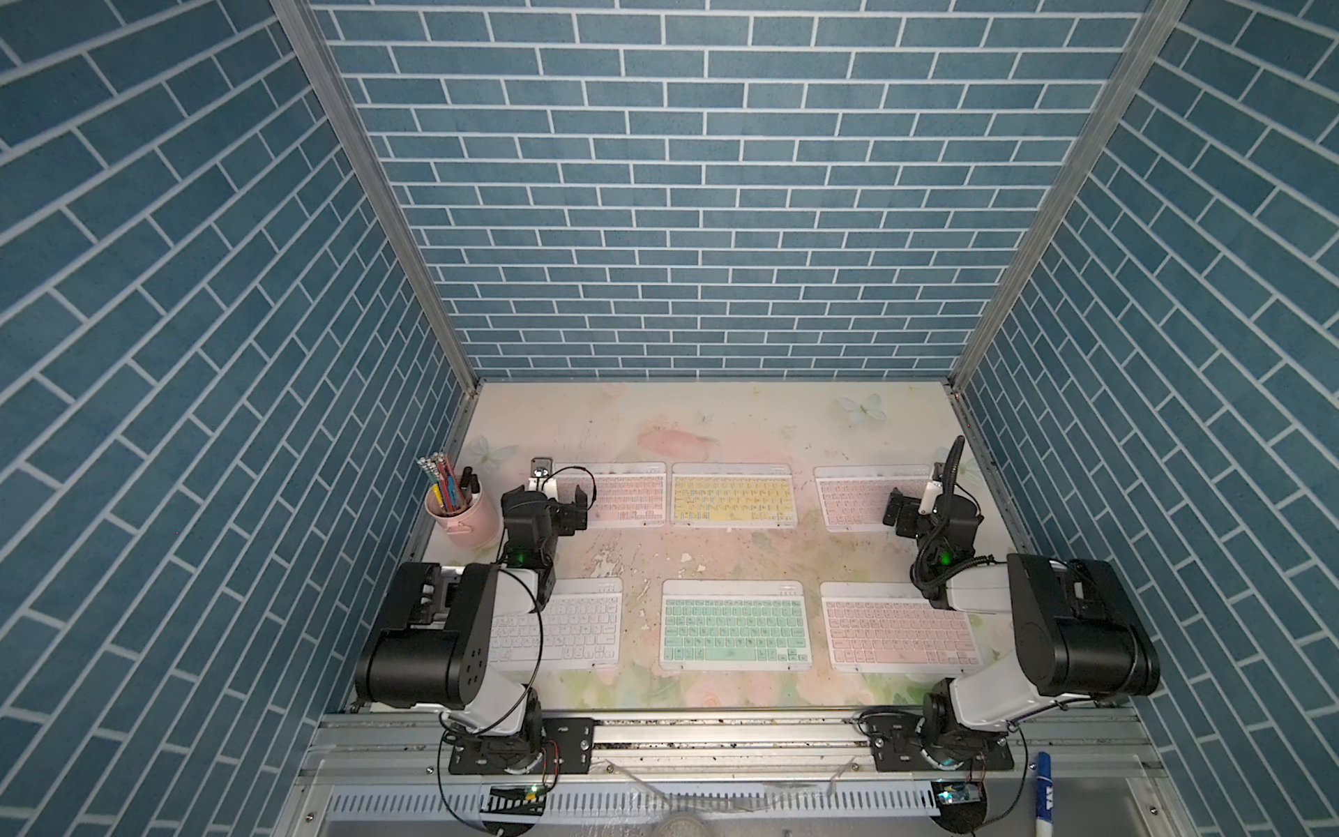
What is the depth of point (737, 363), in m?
1.241
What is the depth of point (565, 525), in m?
0.868
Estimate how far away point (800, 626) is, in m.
0.866
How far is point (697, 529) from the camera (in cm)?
98.7
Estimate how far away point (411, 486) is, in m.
1.016
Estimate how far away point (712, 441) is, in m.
1.122
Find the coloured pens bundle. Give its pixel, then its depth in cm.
(452, 495), 88.3 cm
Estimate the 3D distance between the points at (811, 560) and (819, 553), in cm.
2.1
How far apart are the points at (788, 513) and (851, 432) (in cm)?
27.7
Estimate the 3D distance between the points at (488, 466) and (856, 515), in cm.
75.9
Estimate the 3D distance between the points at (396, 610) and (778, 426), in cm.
84.2
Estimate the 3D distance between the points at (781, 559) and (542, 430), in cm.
58.4
